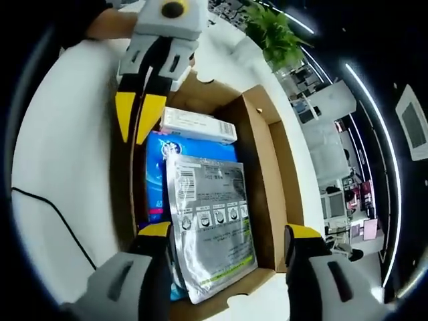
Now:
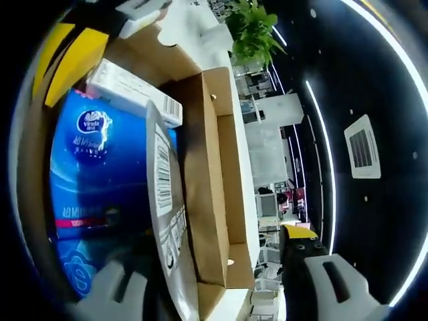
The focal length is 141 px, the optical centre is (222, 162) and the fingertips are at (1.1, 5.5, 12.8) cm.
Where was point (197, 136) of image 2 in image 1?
[251, 146]
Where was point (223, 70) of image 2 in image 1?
[259, 87]
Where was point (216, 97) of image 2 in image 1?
[262, 110]
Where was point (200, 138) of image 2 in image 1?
[253, 148]
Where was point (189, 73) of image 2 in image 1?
[231, 97]
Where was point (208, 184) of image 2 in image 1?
[262, 186]
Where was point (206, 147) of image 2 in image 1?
[259, 154]
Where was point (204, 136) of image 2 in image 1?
[255, 146]
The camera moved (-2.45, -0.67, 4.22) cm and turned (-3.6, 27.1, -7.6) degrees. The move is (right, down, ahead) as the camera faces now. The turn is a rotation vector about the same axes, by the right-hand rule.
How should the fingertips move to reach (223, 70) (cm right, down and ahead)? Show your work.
In image 1: (259, 87)
Lens distortion: too large to triangulate
Estimated depth ≈ 17.5 cm
Right of the camera ≈ 0.2 cm
Down from the camera ≈ -13.5 cm
From the fingertips = (right, down, depth) − fingertips = (0.2, -13.5, 17.5) − (1.1, 5.5, 12.8) = (-0.9, -19.0, 4.7) cm
Between the fingers? no
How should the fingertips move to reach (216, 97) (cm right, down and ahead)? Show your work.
In image 1: (262, 110)
Lens distortion: too large to triangulate
Estimated depth ≈ 23.7 cm
Right of the camera ≈ -1.1 cm
Down from the camera ≈ -11.7 cm
From the fingertips = (right, down, depth) − fingertips = (-1.1, -11.7, 23.7) − (1.1, 5.5, 12.8) = (-2.2, -17.2, 10.9) cm
Between the fingers? no
